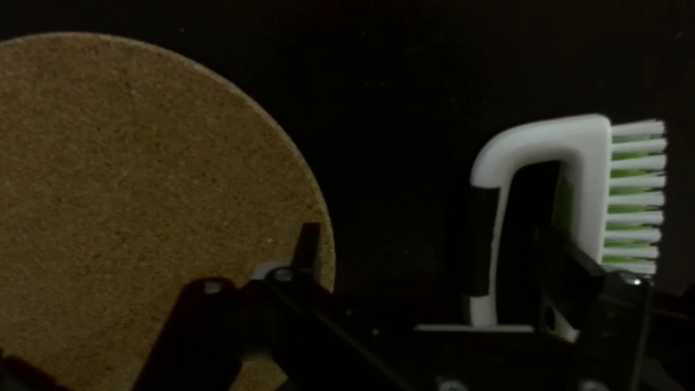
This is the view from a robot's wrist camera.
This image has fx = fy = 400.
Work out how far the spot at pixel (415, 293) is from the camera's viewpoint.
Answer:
about 18.6 centimeters
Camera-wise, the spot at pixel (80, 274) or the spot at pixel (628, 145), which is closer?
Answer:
the spot at pixel (628, 145)
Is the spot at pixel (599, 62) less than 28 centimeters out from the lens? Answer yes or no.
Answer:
yes
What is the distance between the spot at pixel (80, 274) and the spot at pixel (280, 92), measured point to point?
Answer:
about 11.7 centimeters
